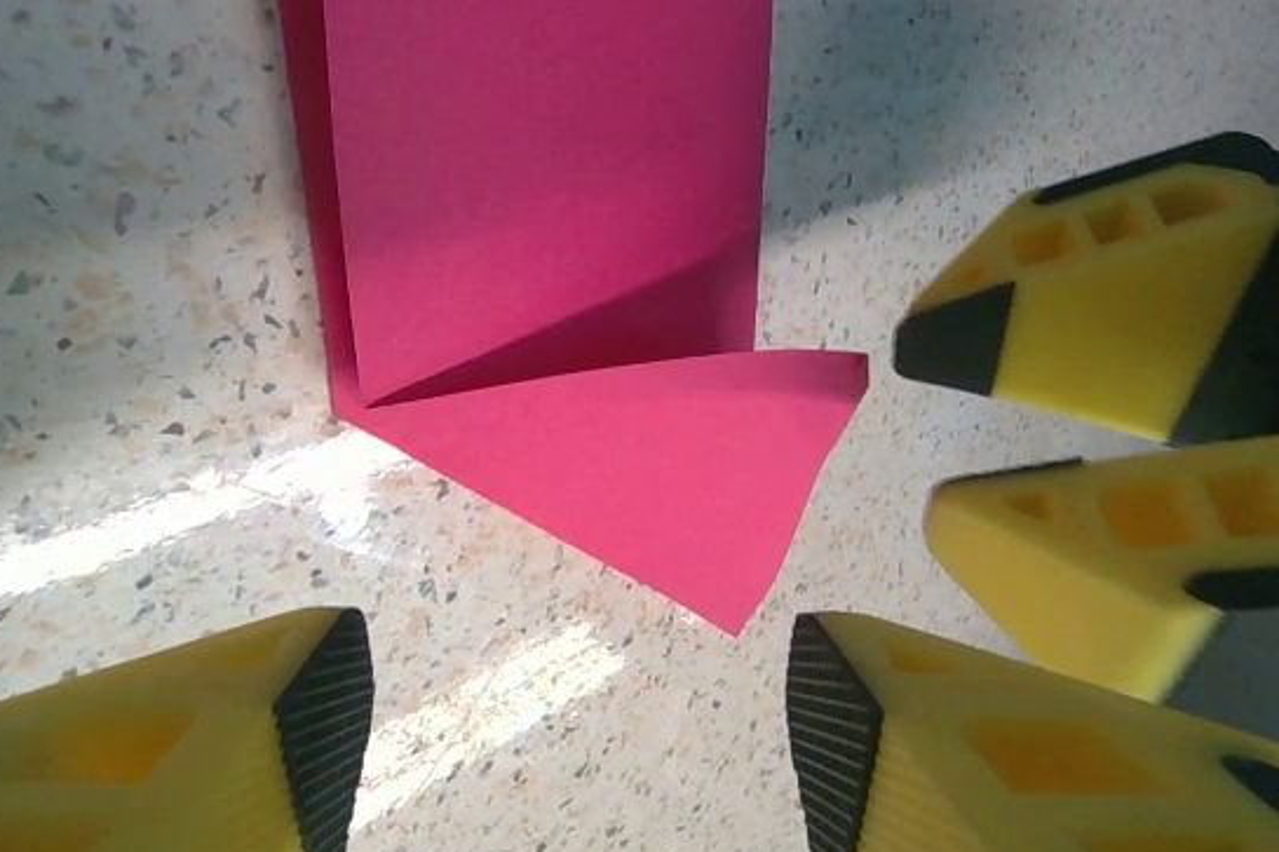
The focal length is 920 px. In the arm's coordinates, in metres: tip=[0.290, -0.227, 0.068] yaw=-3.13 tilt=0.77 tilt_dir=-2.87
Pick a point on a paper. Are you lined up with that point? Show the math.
Paper: at (545, 109)
Going straight down, the gripper lands at: (309, 466)
Error right in the picture ≈ 0.043 m
Error up in the picture ≈ 0.050 m
Picture right, in the arm's axes = (cos(yaw), sin(yaw)) = (cos(-3.13), sin(-3.13)) = (-1.000, -0.012)
Picture up, in the arm's axes = (-sin(yaw), cos(yaw)) = (0.012, -1.000)
Move = error right × picture right + error up × picture up = 0.043 × (-1.000, -0.012) + 0.050 × (0.012, -1.000) = (-0.042, -0.051) m
Target = tip + move = (0.290, -0.227) + (-0.042, -0.051) = (0.248, -0.278) m
Length of the move = √((-0.042)² + (-0.051)²) = 0.066 m
Lined up (within 0.02 m)? 0.066 ≥ 0.02, so no
